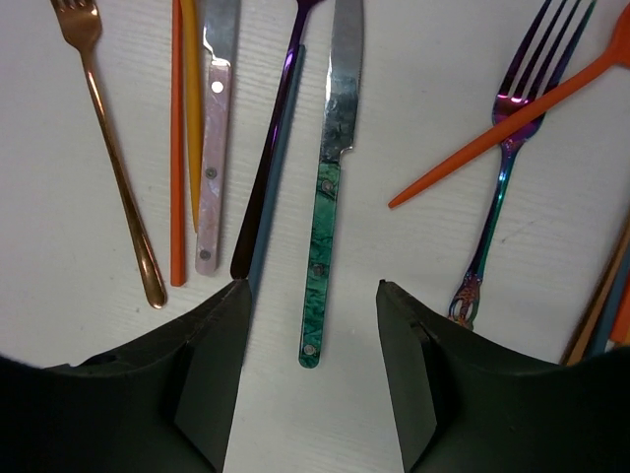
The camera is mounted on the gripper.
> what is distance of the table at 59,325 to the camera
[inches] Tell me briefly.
Looks like 9.4 inches.
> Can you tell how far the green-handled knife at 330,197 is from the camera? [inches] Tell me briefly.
Its depth is about 8.3 inches.
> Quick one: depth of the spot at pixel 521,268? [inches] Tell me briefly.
8.2 inches, roughly.
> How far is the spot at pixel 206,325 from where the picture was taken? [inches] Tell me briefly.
3.8 inches or so.
